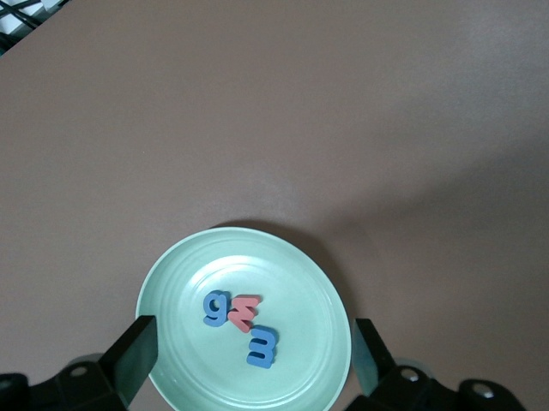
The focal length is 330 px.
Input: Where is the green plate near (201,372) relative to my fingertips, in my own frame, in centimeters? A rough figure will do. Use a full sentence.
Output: From the current fingertip position, the green plate is reached by moving 7 centimetres left, 11 centimetres down and 15 centimetres forward.
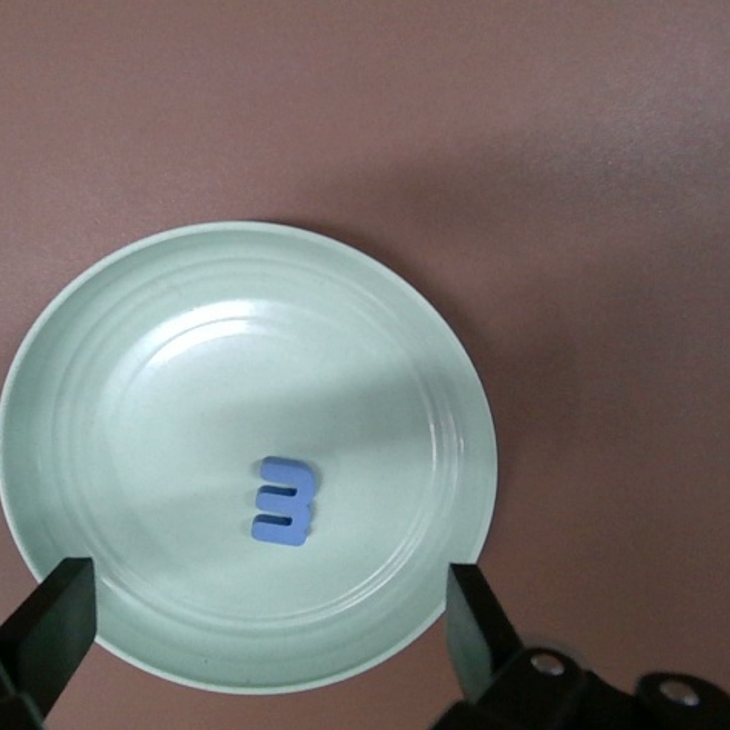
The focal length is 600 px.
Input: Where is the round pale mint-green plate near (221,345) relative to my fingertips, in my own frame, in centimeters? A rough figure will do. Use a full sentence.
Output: From the current fingertip position, the round pale mint-green plate is reached by moving 3 centimetres left, 6 centimetres up and 9 centimetres forward.
